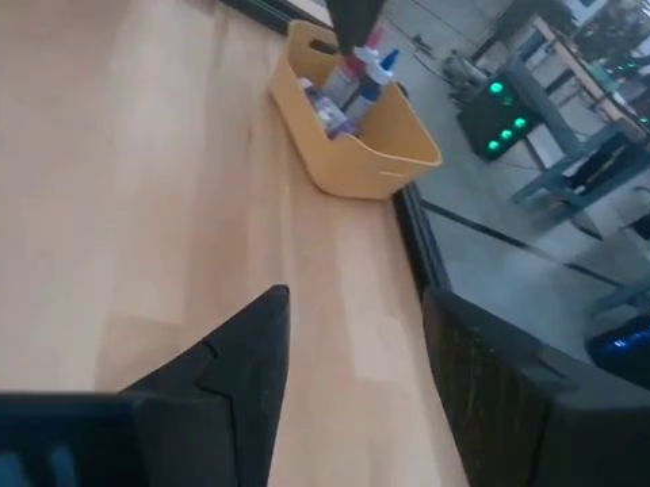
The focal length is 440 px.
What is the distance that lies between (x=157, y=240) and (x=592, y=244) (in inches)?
148.81

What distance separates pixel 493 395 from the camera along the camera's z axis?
2.92 inches

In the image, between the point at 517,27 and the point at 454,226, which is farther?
the point at 517,27

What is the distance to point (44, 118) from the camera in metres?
0.309

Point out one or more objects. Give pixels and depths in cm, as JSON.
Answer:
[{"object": "tray", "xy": [405, 142], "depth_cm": 50.5}]

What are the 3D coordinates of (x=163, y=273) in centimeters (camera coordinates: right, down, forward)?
(-10.9, 2.1, 29.4)

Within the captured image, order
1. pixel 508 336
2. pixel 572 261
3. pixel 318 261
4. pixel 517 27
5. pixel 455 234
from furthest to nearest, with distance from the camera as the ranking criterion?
pixel 517 27 → pixel 572 261 → pixel 455 234 → pixel 318 261 → pixel 508 336

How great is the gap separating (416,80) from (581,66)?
1.081 metres

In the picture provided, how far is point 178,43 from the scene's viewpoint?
0.456m

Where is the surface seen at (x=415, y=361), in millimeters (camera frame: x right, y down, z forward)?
(78, 103, 387)

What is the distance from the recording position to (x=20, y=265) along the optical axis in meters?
0.244

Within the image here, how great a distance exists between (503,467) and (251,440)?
4.2 cm

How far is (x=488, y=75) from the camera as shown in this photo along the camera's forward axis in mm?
3532

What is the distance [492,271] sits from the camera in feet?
7.515

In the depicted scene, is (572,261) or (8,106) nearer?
(8,106)

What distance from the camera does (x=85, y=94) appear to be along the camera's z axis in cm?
34.4

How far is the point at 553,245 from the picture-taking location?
2.953 m

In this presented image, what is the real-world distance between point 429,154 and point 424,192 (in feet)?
6.378
